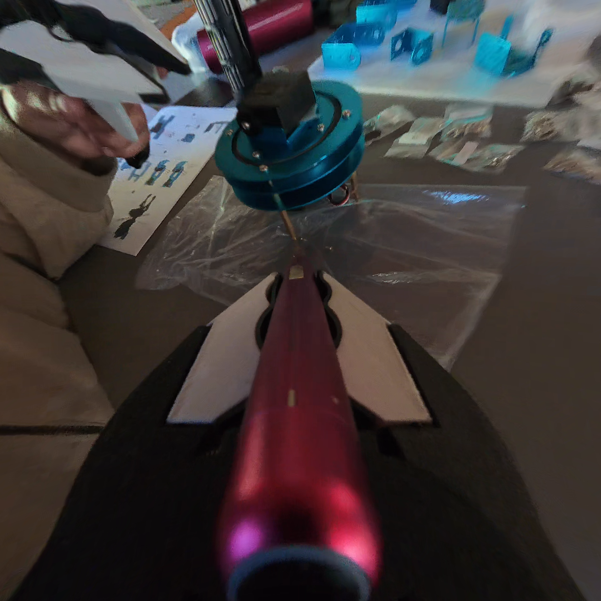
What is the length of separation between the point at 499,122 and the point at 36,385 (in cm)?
47.2

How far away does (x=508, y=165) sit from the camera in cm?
20.8

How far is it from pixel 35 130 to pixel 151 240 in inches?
4.97

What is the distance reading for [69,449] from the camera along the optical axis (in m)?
0.21

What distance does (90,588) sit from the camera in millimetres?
37

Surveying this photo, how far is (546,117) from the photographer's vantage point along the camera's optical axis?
0.710ft

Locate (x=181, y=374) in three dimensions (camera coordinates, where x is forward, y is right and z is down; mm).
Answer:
(75, -35, 22)

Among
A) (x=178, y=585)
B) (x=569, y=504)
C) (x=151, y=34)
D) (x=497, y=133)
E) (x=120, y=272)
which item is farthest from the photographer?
(x=120, y=272)

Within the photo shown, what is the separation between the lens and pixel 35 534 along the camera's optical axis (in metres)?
0.17

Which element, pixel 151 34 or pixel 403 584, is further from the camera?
pixel 151 34

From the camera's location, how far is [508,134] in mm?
223

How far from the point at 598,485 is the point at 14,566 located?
32.6 centimetres

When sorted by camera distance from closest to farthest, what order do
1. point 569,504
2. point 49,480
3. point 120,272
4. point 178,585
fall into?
point 178,585 → point 569,504 → point 49,480 → point 120,272

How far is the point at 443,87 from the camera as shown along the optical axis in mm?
273

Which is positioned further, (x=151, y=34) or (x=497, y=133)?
(x=497, y=133)

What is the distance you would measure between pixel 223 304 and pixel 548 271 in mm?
241

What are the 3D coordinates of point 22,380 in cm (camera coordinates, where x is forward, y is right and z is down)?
(21.0, -23.1, 6.7)

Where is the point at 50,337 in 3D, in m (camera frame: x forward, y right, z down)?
(0.237, -0.235, 0.035)

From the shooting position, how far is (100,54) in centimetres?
13.9

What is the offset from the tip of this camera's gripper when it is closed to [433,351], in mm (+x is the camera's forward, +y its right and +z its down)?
(9, 86, 48)

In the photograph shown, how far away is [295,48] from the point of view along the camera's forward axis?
436 millimetres

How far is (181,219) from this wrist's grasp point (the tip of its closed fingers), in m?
0.23

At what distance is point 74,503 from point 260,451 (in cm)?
3.9

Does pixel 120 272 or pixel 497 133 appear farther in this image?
pixel 120 272

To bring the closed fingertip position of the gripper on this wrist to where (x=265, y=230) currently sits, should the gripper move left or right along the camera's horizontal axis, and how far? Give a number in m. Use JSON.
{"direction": "left", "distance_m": 0.034}

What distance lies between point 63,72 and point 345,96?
176 millimetres

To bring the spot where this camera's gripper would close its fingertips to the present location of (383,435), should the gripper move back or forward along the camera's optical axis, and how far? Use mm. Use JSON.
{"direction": "back", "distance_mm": 90}
